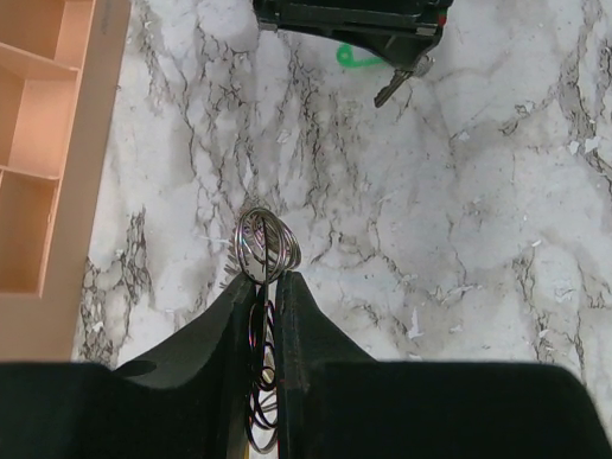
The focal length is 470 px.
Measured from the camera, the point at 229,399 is 3 inches away.
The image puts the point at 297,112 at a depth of 13 inches.
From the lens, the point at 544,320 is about 11 inches away.
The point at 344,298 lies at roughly 12 inches from the camera.
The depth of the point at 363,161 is 13 inches.
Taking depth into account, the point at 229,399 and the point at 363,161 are 10 inches apart.
